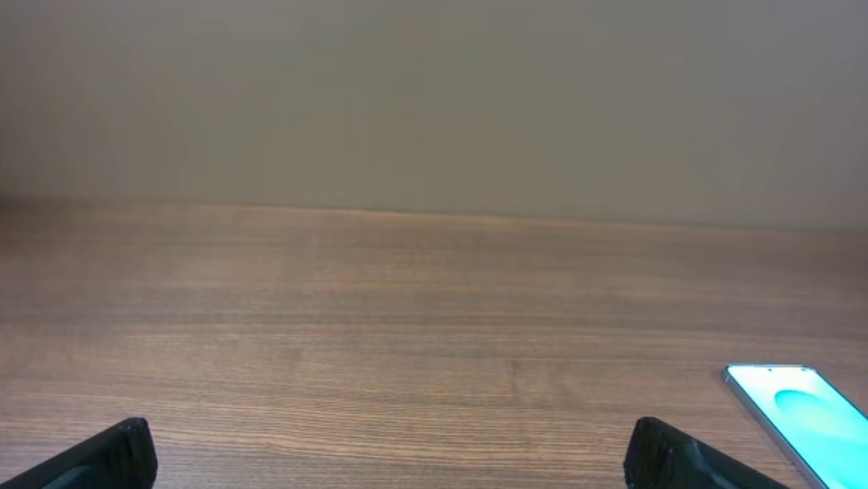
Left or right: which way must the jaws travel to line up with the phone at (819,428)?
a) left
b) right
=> b)
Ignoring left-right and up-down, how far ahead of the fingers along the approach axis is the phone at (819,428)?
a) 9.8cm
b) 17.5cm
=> b)
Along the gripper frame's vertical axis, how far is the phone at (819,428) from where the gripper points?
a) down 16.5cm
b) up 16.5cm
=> a)
